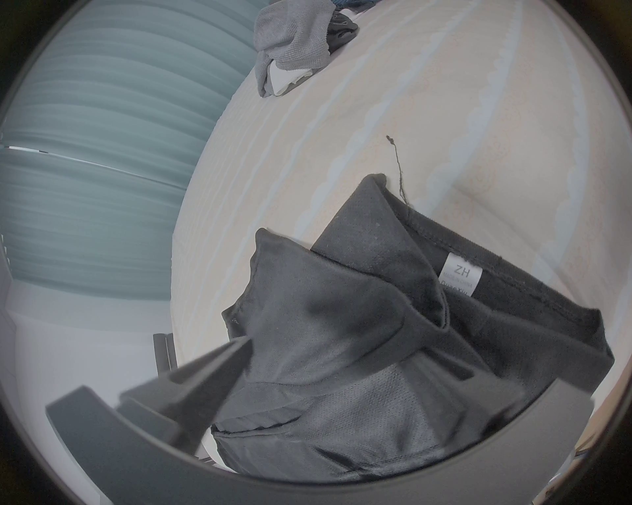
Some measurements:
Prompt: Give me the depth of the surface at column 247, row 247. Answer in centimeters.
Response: About 21.9 cm

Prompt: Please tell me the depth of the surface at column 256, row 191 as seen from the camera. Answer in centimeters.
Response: About 22.7 cm

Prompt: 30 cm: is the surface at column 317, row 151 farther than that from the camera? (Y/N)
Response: N

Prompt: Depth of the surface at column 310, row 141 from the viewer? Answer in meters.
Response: About 0.168 m

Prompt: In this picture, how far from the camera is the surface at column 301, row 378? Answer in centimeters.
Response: About 11.3 cm

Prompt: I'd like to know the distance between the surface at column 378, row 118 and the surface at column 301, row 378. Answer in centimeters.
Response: About 22.2 cm

